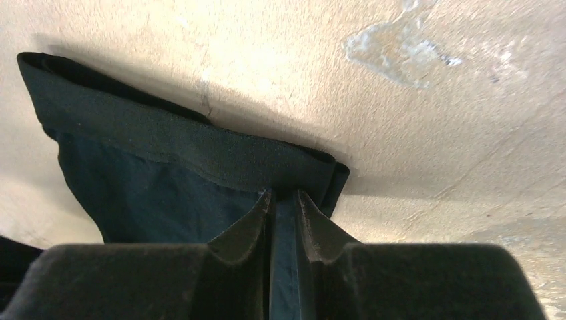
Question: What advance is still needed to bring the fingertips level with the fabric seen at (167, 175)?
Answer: 22 millimetres from the fingertips.

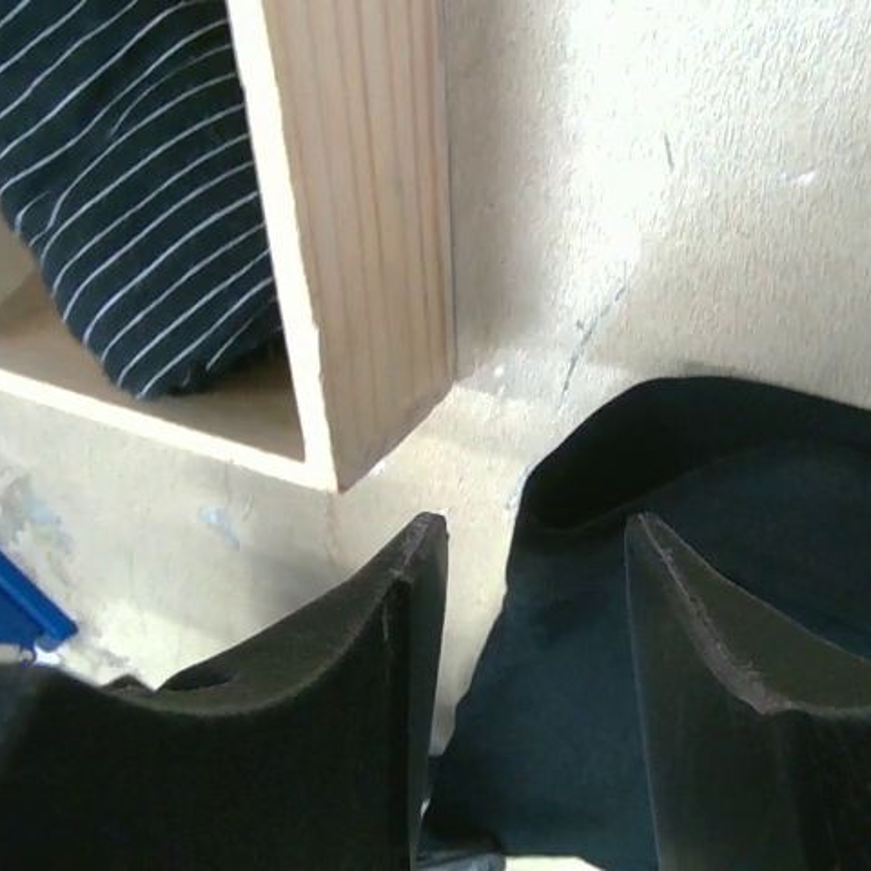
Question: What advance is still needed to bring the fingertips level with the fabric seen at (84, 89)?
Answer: 48 millimetres from the fingertips.

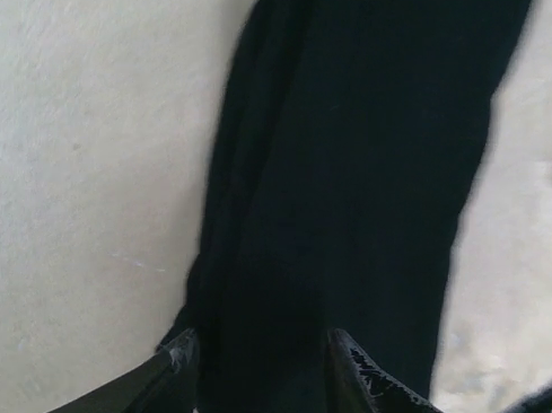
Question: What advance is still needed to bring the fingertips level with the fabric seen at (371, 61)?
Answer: 77 millimetres from the fingertips.

